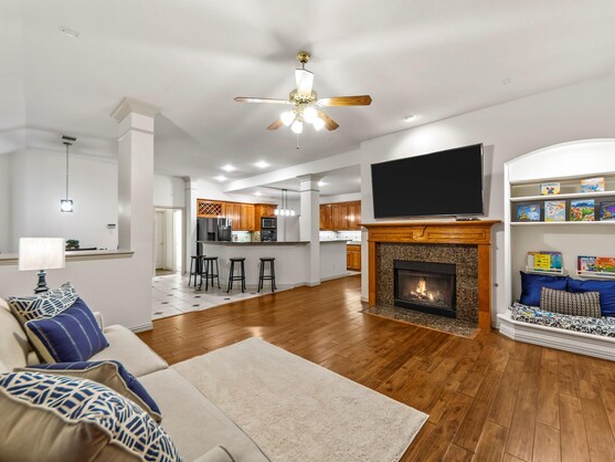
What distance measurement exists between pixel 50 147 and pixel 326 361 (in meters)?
6.41

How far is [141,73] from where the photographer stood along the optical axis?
2826 mm

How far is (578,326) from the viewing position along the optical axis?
273 centimetres

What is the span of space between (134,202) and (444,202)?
4.12 metres

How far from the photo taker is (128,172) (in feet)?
11.6

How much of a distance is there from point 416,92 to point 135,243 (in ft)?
12.8

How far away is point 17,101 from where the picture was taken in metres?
3.41

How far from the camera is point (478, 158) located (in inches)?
135

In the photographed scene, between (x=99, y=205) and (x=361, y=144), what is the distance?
5.71m

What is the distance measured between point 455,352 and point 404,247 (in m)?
1.82

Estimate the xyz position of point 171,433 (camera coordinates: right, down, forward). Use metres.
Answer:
(-0.54, 0.81, 1.12)

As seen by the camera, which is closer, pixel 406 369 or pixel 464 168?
pixel 406 369

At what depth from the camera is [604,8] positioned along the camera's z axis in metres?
1.95

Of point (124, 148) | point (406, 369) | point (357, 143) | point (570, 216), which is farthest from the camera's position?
point (357, 143)

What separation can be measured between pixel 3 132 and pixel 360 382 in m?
6.16

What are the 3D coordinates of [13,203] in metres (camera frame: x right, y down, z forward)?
(-5.65, -0.52, 5.40)

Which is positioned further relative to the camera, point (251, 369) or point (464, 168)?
point (464, 168)

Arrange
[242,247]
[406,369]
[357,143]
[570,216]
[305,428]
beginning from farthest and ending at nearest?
[242,247], [357,143], [570,216], [406,369], [305,428]

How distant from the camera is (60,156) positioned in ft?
18.4

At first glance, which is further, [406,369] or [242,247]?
[242,247]

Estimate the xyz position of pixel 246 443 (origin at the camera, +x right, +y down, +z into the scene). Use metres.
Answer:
(-0.23, 0.81, 1.06)

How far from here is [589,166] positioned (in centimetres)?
298

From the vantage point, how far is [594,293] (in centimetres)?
288
